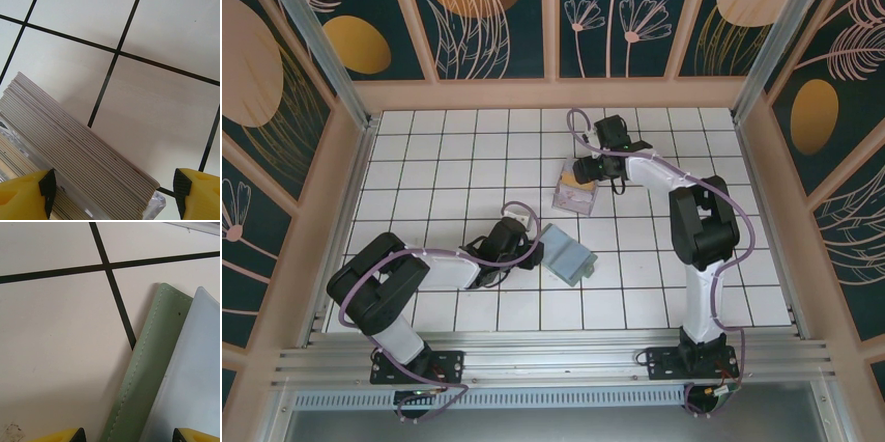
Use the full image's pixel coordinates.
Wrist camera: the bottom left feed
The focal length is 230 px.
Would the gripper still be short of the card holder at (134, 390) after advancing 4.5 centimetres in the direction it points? nope
